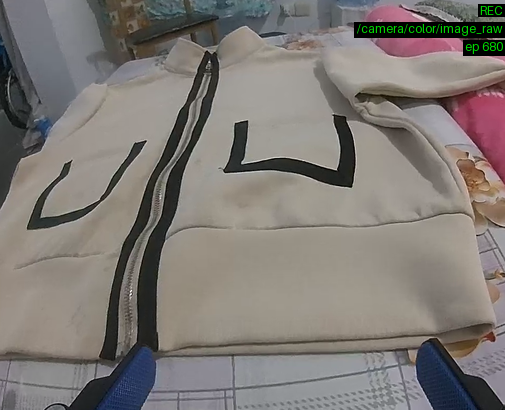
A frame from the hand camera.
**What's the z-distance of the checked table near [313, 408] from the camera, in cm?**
Roughly 15.2 cm

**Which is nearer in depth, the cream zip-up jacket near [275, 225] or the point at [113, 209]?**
The cream zip-up jacket near [275, 225]

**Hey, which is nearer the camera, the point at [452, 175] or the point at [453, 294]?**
The point at [453, 294]

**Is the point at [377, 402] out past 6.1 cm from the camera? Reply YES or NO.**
YES

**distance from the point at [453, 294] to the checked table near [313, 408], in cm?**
Roughly 10.9 cm

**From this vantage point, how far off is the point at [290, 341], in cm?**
Roughly 17.9 cm

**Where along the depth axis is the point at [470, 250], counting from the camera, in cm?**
Roughly 18.1 cm

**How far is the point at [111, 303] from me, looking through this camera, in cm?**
Roughly 21.5 cm

